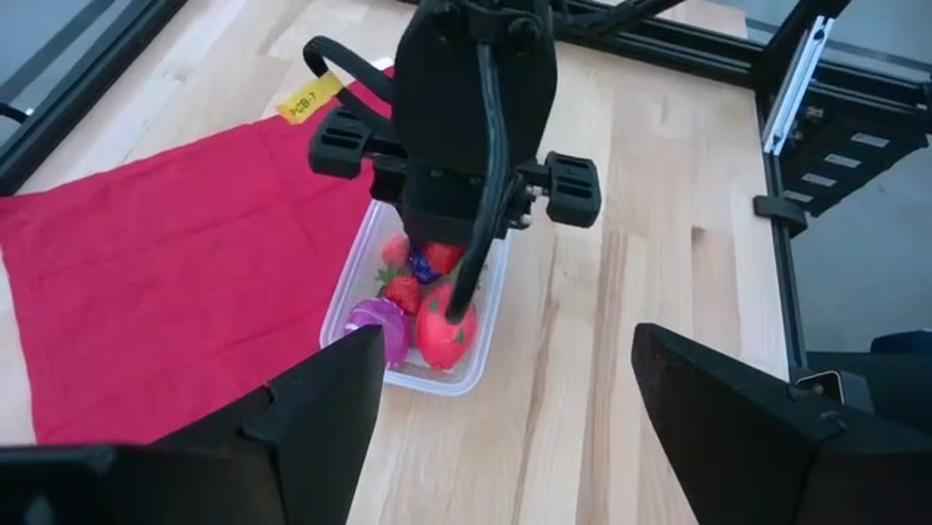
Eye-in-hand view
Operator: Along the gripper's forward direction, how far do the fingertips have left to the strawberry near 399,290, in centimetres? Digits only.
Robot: 26.1
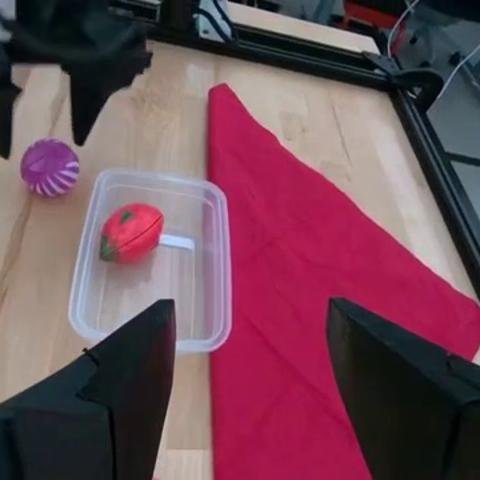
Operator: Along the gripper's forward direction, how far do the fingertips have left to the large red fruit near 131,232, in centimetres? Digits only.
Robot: 25.0
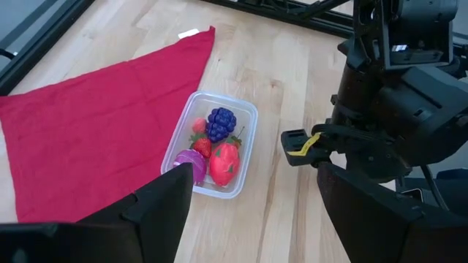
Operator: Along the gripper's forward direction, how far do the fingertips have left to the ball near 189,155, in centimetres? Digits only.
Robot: 22.8
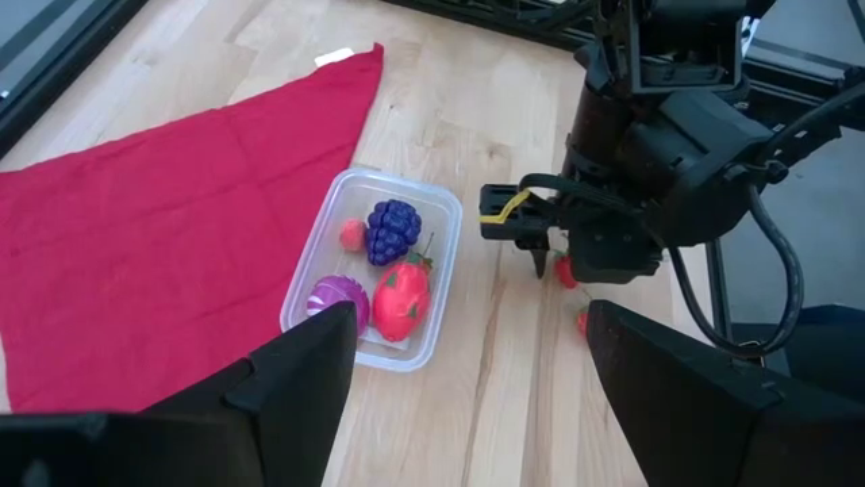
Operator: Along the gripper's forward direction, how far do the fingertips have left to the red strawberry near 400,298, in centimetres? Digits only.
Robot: 22.7
